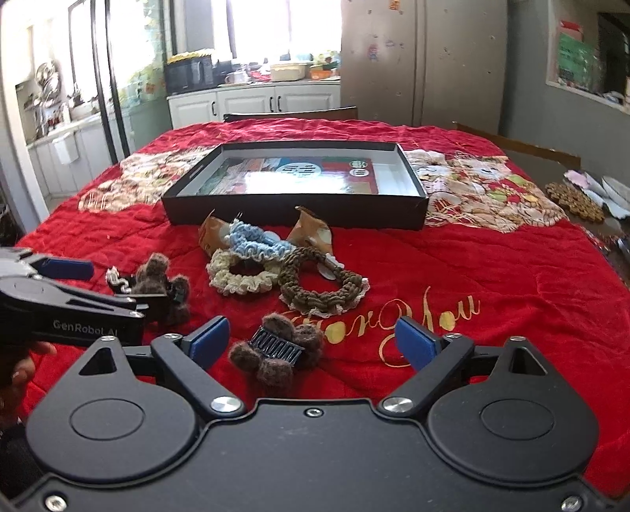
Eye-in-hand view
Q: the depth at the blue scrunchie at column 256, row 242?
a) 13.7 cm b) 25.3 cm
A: b
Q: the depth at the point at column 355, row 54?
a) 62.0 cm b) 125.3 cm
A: b
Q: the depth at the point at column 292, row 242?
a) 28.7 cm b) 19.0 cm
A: a
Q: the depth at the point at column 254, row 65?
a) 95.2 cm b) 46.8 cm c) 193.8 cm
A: c
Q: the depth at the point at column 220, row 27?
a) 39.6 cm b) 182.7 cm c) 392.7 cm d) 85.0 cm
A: b
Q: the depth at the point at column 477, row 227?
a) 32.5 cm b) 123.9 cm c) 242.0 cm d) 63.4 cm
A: a
